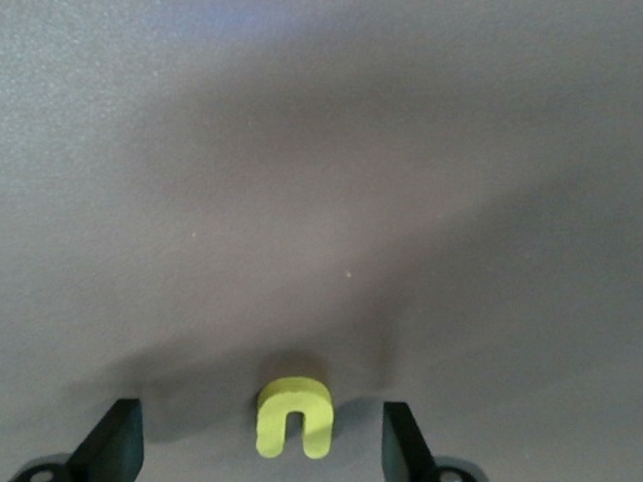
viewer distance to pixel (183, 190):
13.5cm
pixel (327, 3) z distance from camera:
12.5cm
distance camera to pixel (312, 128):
13.3cm
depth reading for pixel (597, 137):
14.1cm
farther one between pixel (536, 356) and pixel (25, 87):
pixel (536, 356)
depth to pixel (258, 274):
14.3cm
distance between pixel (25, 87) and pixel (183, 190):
4.7cm
